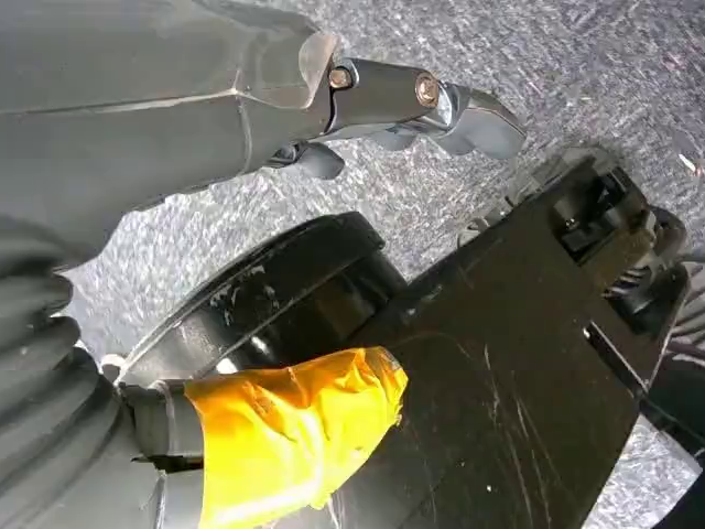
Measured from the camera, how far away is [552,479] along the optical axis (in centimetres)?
15.2

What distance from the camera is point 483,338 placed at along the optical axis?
0.533 ft

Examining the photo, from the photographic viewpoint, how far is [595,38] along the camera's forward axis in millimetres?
548

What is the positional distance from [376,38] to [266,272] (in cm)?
63.7

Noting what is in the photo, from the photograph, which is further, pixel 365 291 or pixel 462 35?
pixel 462 35

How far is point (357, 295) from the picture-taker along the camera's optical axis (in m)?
0.162

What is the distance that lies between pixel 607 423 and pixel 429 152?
58.3 centimetres

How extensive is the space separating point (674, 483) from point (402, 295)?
77.8cm

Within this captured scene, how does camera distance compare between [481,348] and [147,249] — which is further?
[147,249]

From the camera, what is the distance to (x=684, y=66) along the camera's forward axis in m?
0.510

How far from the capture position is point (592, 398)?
0.559ft

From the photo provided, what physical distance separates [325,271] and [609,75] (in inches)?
22.19

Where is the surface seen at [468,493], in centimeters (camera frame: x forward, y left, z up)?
(14.2, -3.6, -7.1)

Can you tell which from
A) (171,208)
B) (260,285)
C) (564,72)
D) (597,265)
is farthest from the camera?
(171,208)

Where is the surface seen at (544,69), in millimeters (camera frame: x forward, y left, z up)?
(588, -250, 253)

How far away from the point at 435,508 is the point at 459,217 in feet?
2.000

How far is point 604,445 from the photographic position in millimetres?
165

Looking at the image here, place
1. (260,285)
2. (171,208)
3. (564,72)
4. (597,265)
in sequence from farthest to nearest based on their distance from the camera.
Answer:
(171,208) → (564,72) → (597,265) → (260,285)

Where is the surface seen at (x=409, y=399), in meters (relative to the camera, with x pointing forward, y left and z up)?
(0.147, -0.018, -0.042)

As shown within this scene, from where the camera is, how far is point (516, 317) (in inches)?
6.72

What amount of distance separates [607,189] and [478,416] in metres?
0.147

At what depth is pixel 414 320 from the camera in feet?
0.513
